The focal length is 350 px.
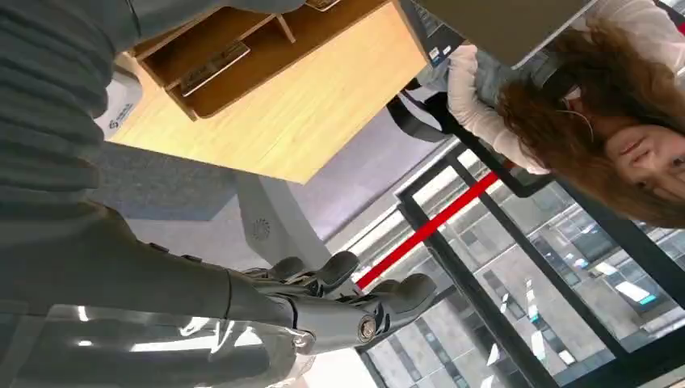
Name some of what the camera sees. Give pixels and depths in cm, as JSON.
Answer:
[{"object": "box", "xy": [243, 48], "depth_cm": 24.2}, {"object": "flat card", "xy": [212, 68], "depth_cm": 24.9}]

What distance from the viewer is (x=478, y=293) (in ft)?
9.281

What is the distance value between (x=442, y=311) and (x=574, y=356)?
98.4 centimetres

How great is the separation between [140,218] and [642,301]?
3102 millimetres

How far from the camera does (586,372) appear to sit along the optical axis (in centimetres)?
244.0

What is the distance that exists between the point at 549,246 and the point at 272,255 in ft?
7.578

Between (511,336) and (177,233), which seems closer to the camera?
(177,233)

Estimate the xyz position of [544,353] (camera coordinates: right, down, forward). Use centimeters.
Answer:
(150.6, 117.9, 259.3)

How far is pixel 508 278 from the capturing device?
2.820 m

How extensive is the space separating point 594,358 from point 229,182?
8.886 ft

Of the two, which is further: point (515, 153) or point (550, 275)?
point (550, 275)

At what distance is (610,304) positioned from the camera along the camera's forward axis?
2419mm

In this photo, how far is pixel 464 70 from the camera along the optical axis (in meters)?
0.876

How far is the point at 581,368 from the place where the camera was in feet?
8.055

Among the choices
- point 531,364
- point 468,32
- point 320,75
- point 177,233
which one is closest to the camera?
point 468,32

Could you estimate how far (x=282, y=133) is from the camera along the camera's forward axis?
574mm

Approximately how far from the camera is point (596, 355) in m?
2.420

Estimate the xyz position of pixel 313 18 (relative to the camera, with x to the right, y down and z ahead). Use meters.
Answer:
(-0.024, -0.146, 0.286)
